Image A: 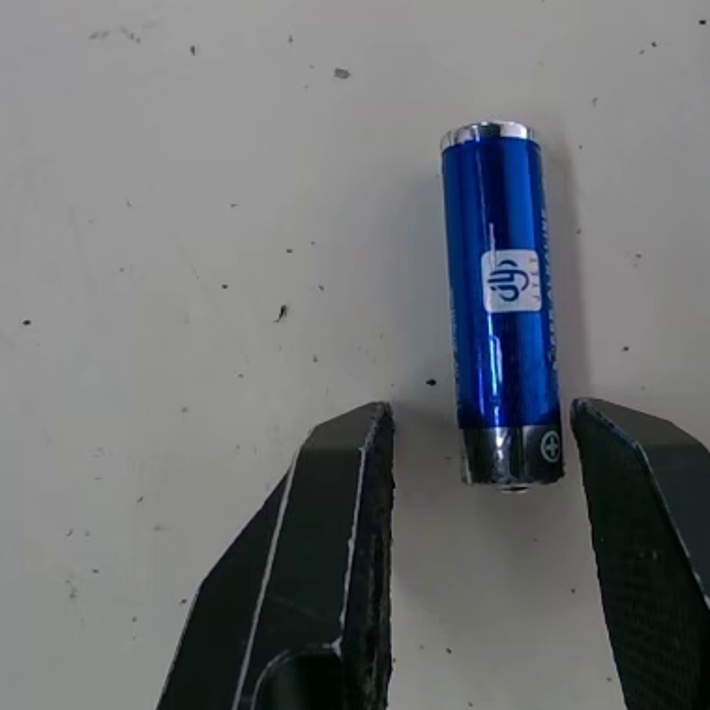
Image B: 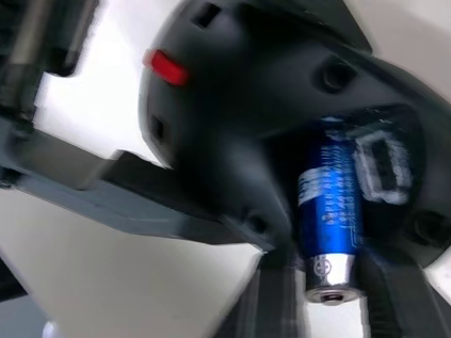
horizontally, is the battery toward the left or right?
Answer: right
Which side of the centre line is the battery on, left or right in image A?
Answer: right
